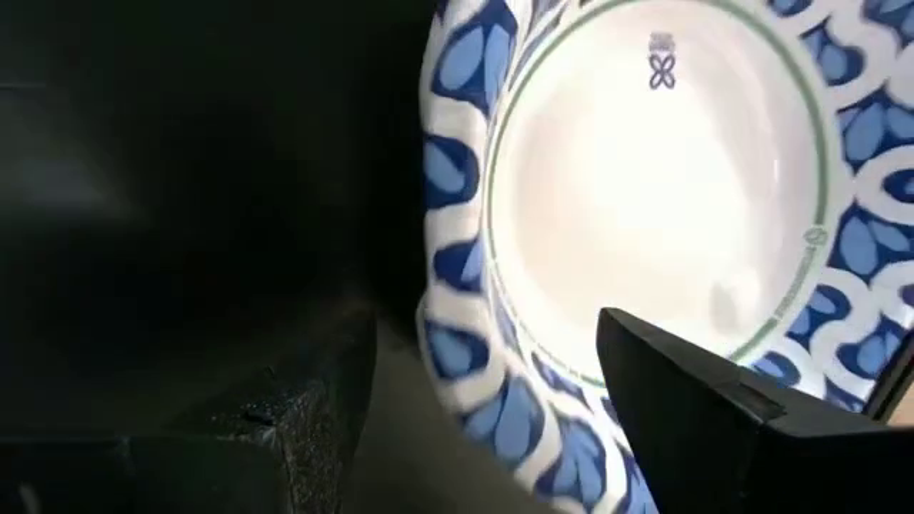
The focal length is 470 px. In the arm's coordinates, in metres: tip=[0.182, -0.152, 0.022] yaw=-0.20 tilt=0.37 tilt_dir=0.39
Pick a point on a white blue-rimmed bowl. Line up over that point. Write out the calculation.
White blue-rimmed bowl: at (810, 320)
Going straight down, the gripper lands at: (500, 333)
Offset right in the image: about 0.128 m
Offset up in the image: about -0.014 m, ignoring height (the point only appears above the landing spot because of the viewpoint)
Image right, in the arm's axes = (cos(yaw), sin(yaw)) = (cos(-0.20), sin(-0.20)) = (0.980, -0.199)
Image up, in the arm's axes = (-sin(yaw), cos(yaw)) = (0.199, 0.980)
Move = offset right * image right + offset up * image up = 0.128 * (0.980, -0.199) + (-0.014) * (0.199, 0.980) = (0.123, -0.039) m
Goal = tip + move = (0.182, -0.152) + (0.123, -0.039) = (0.305, -0.191) m
Length of the move = sqrt(0.123^2 + (-0.039)^2) = 0.129 m
Lined up to begin with (within 0.02 m)? 0.129 >= 0.02, so no
